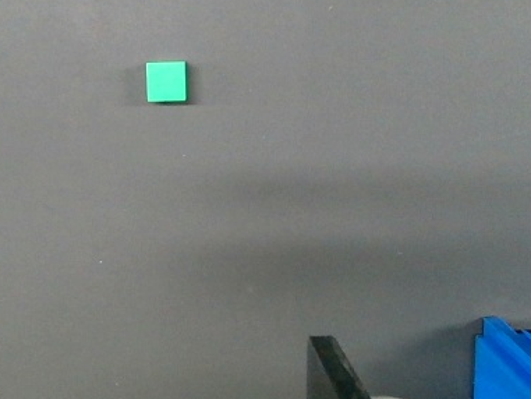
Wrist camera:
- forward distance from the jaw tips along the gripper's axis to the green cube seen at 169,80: 34.2cm
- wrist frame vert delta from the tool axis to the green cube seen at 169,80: 11.4cm up
